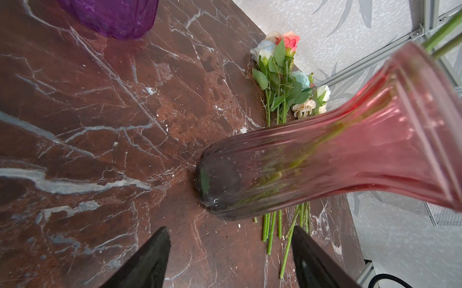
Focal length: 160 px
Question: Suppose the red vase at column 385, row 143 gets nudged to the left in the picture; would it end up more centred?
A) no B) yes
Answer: B

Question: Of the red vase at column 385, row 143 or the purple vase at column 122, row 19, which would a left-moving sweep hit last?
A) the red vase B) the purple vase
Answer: B

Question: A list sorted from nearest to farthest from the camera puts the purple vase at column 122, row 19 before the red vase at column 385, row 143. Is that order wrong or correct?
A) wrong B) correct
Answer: A

